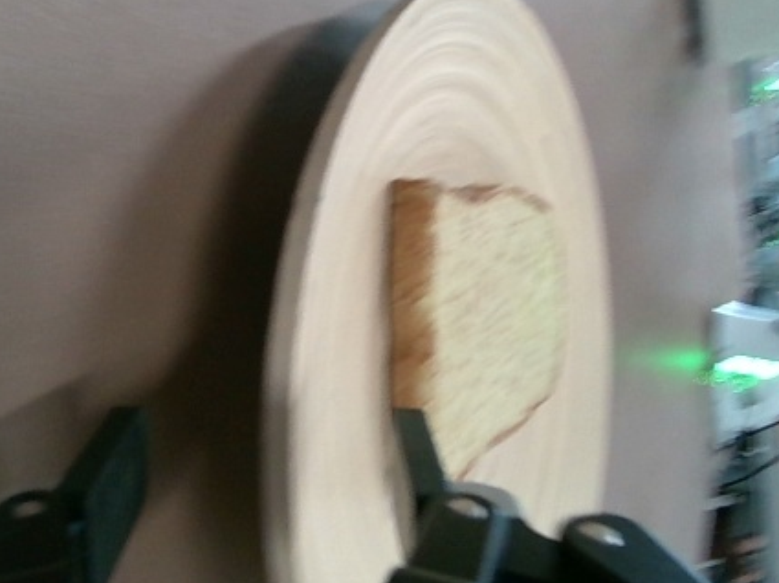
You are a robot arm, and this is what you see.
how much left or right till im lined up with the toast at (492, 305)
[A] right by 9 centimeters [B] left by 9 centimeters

A

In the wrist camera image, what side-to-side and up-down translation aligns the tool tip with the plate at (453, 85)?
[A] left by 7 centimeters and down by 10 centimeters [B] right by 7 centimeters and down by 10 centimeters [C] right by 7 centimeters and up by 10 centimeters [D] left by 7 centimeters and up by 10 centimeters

C

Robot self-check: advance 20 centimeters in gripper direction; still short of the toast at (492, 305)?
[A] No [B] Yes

A

